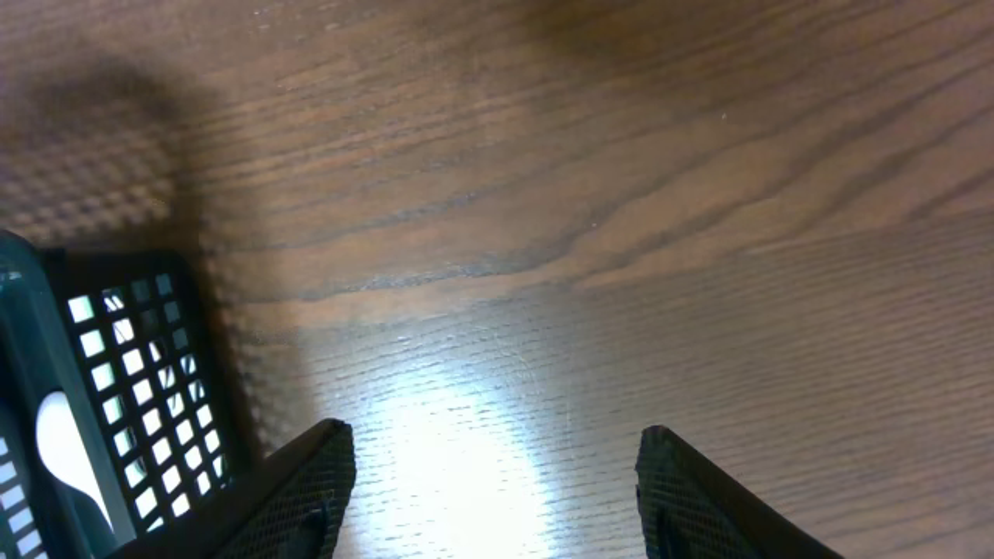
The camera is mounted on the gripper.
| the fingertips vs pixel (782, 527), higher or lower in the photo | Higher. |
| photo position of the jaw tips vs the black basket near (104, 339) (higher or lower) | Lower. |
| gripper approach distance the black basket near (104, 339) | 0.08 m. |
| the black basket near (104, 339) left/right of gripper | Left. |
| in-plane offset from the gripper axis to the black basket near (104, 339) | Left: 0.13 m / down: 0.02 m. |
